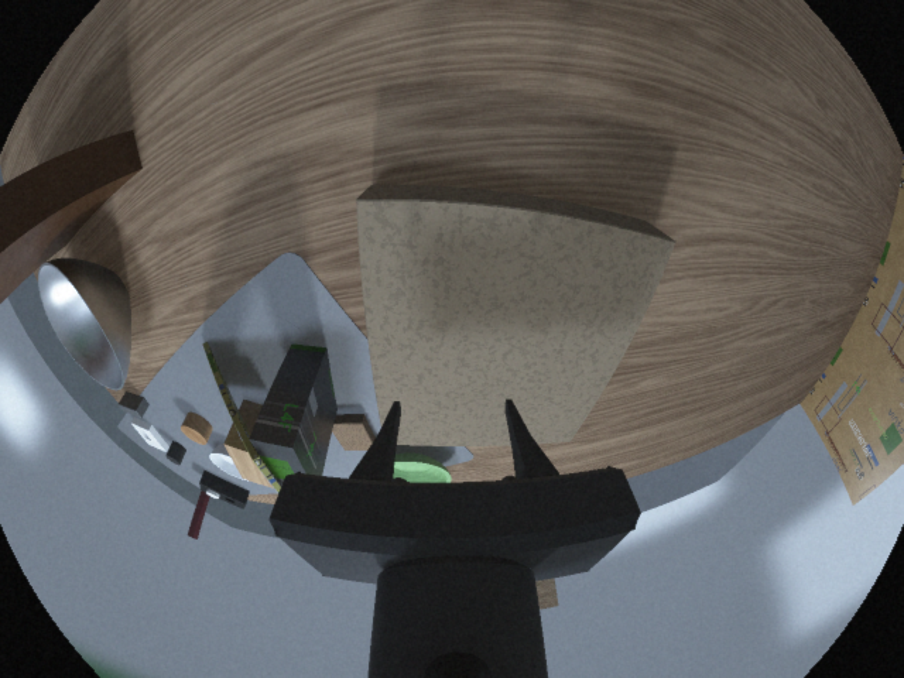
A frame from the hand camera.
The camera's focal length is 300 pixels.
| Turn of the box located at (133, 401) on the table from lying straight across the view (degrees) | 8 |
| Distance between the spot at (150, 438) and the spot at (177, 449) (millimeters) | 70 |
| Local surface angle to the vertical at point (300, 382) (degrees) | 0 |
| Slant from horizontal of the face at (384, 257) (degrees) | 0 |
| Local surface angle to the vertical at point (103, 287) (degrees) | 35 |
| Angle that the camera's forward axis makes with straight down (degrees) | 40 |
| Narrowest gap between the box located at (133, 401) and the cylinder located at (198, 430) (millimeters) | 87 |
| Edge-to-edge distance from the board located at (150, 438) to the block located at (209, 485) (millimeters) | 83 |
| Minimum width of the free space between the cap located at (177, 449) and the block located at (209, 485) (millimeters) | 68 |
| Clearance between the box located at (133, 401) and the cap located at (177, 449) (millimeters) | 103 |
